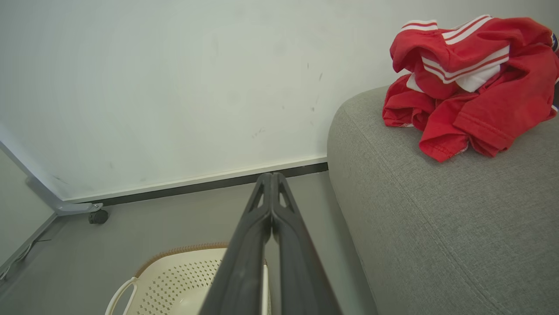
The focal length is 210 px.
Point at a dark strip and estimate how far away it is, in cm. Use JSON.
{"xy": [319, 167], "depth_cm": 76.8}
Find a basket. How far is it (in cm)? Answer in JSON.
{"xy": [171, 280], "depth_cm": 50.4}
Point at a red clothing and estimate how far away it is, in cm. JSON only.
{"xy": [474, 95], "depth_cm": 23.5}
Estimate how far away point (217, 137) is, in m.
0.70
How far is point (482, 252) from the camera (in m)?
0.18
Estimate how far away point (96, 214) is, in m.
0.77
